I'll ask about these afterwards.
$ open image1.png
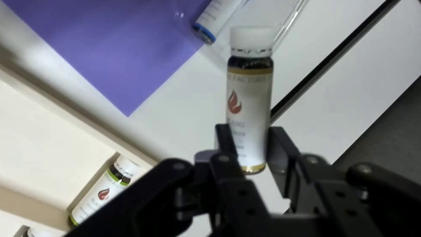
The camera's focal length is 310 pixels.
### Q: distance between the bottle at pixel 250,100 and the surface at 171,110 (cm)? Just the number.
15.6

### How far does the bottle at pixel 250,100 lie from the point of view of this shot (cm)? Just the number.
15.7

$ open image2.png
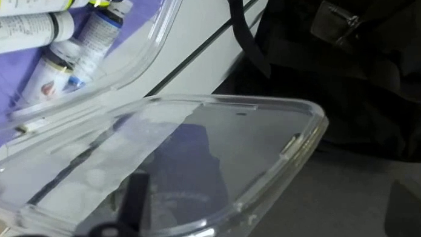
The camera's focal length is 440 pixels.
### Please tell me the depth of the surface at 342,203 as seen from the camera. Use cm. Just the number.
71.9

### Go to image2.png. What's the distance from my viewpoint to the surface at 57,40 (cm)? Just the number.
29.0

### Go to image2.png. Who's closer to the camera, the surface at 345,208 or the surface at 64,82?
surface at 64,82

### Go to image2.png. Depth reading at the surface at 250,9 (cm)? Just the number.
66.4

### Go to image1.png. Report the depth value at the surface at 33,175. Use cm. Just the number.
25.6

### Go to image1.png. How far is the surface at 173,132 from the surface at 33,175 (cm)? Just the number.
13.1

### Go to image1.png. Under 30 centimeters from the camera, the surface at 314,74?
No.

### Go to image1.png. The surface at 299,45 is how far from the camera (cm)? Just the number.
35.5

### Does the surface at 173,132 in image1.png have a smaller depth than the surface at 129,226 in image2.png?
No.

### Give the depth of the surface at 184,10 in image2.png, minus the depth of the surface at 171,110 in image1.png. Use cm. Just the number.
17.6

